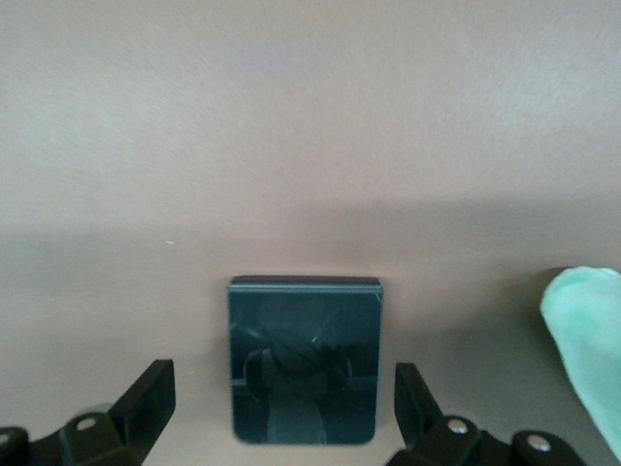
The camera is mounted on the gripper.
1. Side of the green toy at (590, 339) with respect to the end effector: left or right?
a: left
b: right
b
2. Report the distance the phone at (304, 359) lies ahead of the fingertips along the gripper's heading.
a: 3.4 cm
b: 1.6 cm
b
3. Tell me the distance from the viewpoint to the green toy at (590, 339).
a: 15.3 cm
b: 21.5 cm
a
